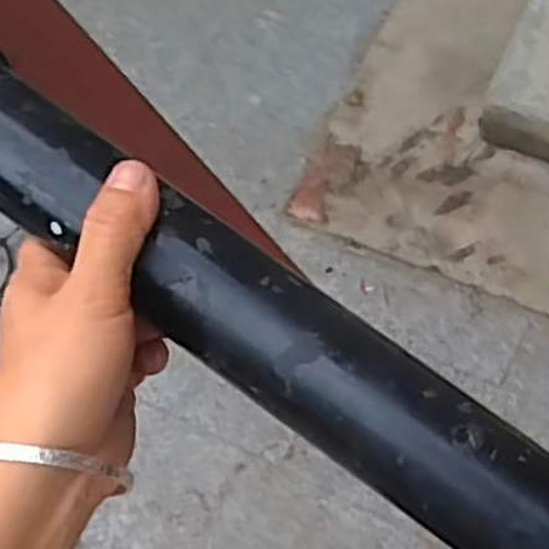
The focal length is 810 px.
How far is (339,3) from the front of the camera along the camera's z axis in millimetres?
1884

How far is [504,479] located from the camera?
284 millimetres

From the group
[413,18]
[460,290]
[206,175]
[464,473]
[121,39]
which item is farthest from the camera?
[121,39]

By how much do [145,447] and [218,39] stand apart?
0.969 m

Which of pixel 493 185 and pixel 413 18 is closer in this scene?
pixel 493 185

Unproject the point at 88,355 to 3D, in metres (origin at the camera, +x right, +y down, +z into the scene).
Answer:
(-0.066, 0.029, 0.300)

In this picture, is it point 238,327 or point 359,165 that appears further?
point 359,165

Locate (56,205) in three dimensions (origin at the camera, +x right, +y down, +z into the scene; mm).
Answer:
(-86, -27, 341)

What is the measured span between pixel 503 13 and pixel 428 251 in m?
0.638

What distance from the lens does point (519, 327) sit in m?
1.448

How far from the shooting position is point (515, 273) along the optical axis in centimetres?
150.8

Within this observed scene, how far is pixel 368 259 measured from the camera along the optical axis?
5.203ft

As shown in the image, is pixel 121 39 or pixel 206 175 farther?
pixel 121 39

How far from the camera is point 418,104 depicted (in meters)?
1.705

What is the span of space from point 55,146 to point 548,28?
5.053ft

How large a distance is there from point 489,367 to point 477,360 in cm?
2.9

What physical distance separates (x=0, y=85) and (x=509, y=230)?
1.302 m

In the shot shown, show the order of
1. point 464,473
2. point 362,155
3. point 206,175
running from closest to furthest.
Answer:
point 464,473 → point 206,175 → point 362,155

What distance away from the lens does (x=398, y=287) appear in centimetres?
156.5

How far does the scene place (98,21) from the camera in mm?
2098

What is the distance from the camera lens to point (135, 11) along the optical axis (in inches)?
80.76

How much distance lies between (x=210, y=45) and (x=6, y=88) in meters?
1.615

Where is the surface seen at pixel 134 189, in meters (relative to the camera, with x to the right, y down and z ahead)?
(-0.053, -0.032, 0.322)
